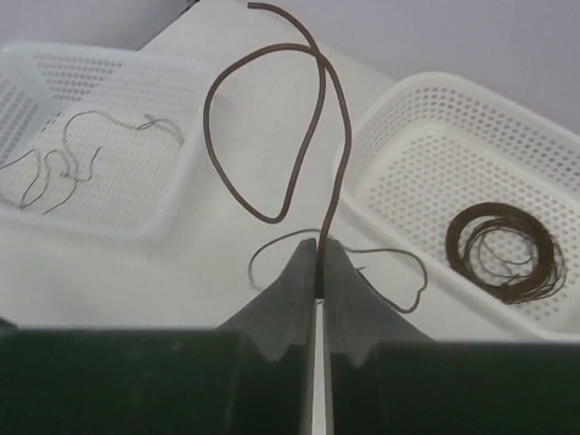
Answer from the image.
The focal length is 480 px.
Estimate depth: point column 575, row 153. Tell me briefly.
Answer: About 544 mm.
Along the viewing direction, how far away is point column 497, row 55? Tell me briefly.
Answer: 550 mm or so.
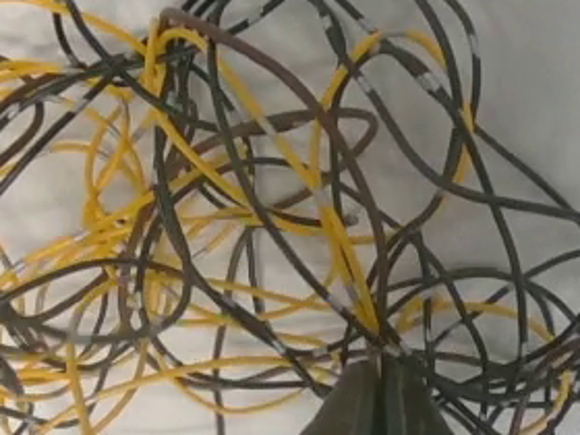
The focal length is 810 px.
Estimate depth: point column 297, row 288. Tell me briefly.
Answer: About 184 mm.
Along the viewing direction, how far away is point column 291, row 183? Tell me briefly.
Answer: 170 mm or so.
